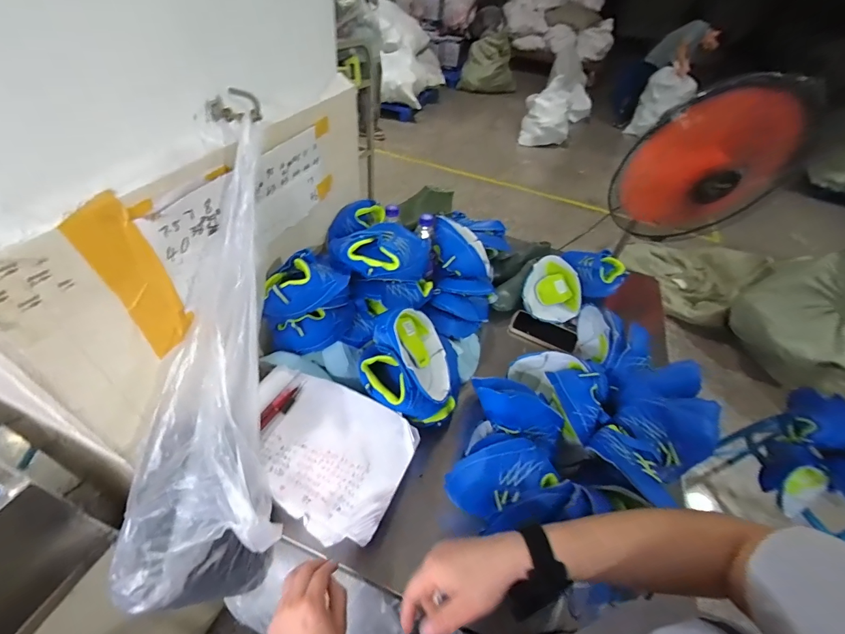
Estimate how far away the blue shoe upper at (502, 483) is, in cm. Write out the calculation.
Endpoints: (450, 500), (545, 452)
Actual span ≈ 15.9 cm
Span in pixels = √((545 − 450)² + (500 − 452)²) = 106 px
Focal length ≈ 380 px
Depth = focal length × actual span / span in pixels = 380 × 15.9 / 106 = 57.0 cm
